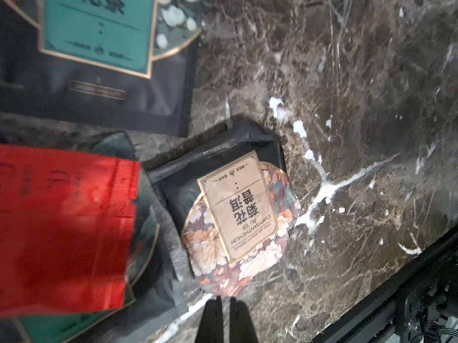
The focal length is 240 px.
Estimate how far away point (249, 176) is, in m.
0.134
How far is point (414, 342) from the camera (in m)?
0.265
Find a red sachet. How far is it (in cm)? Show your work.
Location: (17, 219)
Opposite edges: (20, 147), (20, 314)
Span in the image = 314 - 147 = 167 px
True span ≈ 5.1 cm
Depth = focal length · true span / span in the image = 240 · 5.1 / 167 = 7.3 cm
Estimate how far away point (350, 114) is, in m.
0.177
